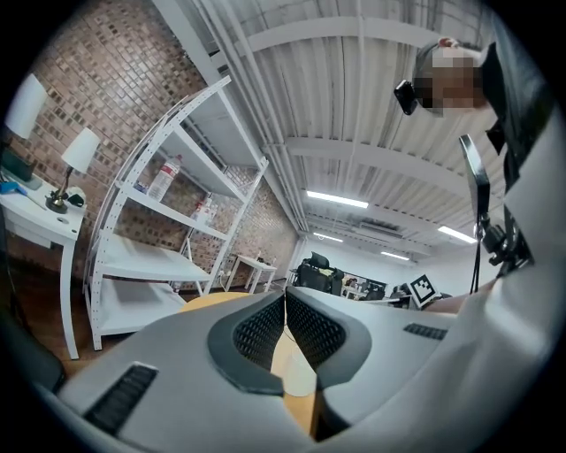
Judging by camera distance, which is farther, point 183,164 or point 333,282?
point 333,282

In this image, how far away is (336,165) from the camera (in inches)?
86.76

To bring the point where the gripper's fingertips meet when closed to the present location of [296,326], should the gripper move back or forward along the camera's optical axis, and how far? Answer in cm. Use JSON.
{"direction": "back", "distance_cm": 1.9}

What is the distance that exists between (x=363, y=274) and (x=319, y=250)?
164.9 centimetres

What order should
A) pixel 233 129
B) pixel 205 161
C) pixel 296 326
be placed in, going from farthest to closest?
pixel 233 129
pixel 205 161
pixel 296 326

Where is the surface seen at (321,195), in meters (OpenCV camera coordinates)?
(0.668, -0.550, 2.334)

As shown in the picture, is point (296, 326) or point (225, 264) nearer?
point (296, 326)

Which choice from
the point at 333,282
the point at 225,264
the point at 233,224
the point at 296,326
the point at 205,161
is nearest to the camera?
the point at 296,326

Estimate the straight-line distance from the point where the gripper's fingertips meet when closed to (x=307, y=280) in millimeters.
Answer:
1345

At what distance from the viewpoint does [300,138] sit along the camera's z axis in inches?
75.04

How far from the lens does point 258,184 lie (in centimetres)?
230.3

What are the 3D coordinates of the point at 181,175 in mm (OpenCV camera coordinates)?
(-1025, -506, 1092)

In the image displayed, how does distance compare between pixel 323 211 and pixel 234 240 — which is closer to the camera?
pixel 234 240

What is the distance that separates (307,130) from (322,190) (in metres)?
1.609

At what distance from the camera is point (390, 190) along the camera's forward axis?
2170mm

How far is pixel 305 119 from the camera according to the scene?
62.70 inches

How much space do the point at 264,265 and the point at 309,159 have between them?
7.189 ft

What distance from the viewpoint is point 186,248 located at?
130.8cm

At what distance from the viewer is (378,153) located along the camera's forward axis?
5.029 ft

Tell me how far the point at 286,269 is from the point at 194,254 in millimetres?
4126

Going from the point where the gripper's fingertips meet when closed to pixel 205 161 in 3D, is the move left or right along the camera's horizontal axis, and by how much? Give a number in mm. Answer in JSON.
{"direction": "left", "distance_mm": 521}

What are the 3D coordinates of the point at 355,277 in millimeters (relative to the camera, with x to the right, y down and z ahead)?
(2289, 1663, 3888)

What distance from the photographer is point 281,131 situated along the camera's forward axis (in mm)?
1919

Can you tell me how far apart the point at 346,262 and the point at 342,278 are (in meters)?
2.454

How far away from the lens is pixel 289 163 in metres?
2.087

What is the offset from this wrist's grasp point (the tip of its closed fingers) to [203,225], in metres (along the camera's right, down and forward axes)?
(-0.591, -0.061, 0.769)

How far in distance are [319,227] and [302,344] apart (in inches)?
181.00
